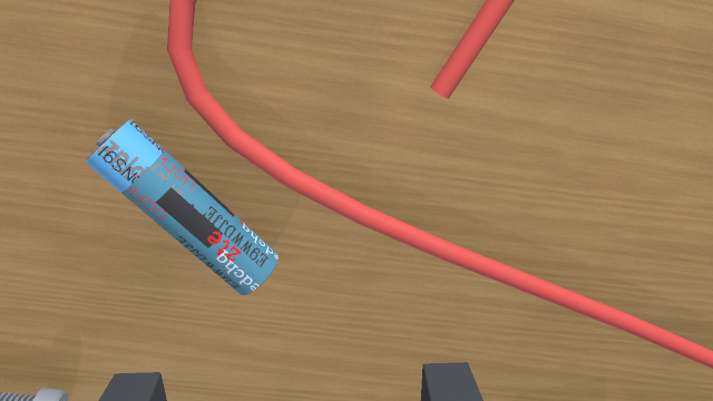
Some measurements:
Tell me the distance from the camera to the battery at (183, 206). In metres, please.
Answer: 0.128m
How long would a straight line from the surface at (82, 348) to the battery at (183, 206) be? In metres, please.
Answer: 0.066m
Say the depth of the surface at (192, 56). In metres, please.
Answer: 0.123m
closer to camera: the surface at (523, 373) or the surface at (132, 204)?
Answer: The surface at (132, 204)
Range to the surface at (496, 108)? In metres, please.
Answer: 0.136m
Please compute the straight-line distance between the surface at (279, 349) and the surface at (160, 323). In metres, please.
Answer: 0.035m
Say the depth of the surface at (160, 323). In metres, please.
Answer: 0.158m
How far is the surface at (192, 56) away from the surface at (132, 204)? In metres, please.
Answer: 0.044m
